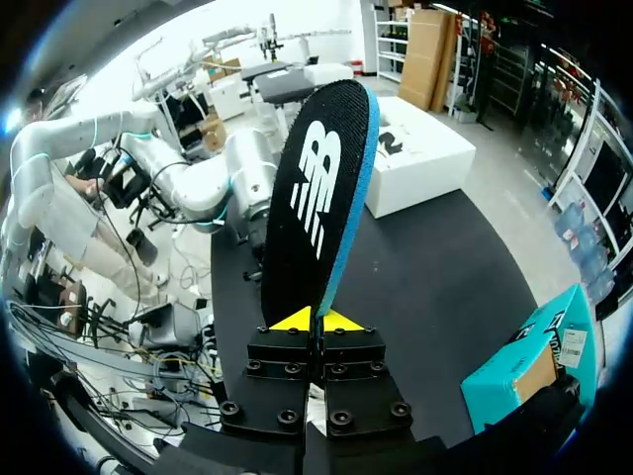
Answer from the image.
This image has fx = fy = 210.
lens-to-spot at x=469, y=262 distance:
14.7in
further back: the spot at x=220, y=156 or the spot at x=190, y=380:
the spot at x=190, y=380
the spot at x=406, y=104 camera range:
22.0in
